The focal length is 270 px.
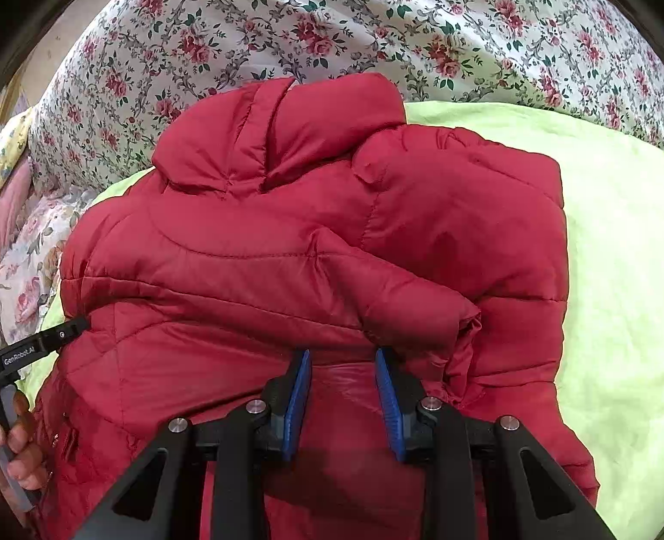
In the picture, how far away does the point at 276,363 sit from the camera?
0.111m

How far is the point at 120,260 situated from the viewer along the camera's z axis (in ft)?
0.393

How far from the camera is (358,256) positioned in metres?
0.109

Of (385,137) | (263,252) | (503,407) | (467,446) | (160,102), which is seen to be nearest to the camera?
(467,446)

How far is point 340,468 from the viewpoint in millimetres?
74

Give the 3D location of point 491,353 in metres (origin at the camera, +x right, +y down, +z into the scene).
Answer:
(0.066, 0.034, 0.091)

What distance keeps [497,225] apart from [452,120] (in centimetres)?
20.3

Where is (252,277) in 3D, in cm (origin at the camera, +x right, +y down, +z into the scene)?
(-3.4, 0.3, 11.1)

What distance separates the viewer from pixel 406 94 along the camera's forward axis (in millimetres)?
254

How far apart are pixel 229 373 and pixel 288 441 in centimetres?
5.3

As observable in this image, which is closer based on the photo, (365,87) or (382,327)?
(382,327)

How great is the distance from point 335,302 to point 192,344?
0.074 meters

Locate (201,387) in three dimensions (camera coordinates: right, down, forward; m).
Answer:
(-0.059, 0.051, 0.099)

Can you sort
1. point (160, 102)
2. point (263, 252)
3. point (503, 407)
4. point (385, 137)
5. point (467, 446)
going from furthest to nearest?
point (160, 102)
point (385, 137)
point (263, 252)
point (503, 407)
point (467, 446)

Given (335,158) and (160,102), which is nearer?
(335,158)

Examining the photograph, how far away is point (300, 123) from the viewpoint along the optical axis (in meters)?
0.187

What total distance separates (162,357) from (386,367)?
0.107 m

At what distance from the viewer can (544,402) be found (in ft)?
0.232

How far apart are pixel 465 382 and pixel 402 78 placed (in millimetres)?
305

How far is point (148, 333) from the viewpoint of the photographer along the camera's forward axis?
0.115 meters

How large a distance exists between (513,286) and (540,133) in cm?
24.5

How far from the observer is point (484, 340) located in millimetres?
95

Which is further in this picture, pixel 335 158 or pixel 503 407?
pixel 335 158
